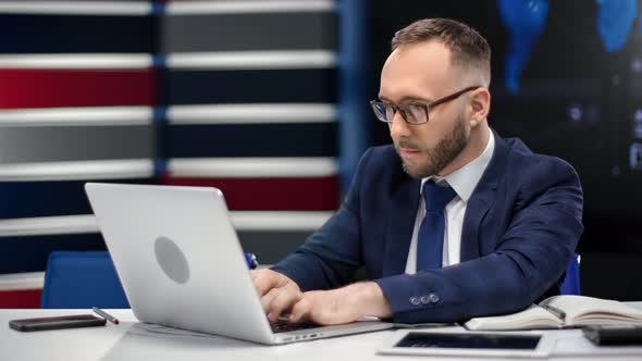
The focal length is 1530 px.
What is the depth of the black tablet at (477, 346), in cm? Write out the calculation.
Edges: (380, 348), (551, 350)
True size parallel to the image plane ≈ 23.1 cm
Size in the image = √((551 − 380)² + (350 − 348)²) = 171 px
Depth = focal length × true size / size in the image = 1530 × 23.1 / 171 = 206.7 cm
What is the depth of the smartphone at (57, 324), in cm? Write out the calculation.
Edges: (9, 326), (105, 319)
True size parallel to the image plane ≈ 14.5 cm
Size in the image = √((105 − 9)² + (326 − 319)²) = 96 px
Depth = focal length × true size / size in the image = 1530 × 14.5 / 96 = 231.1 cm
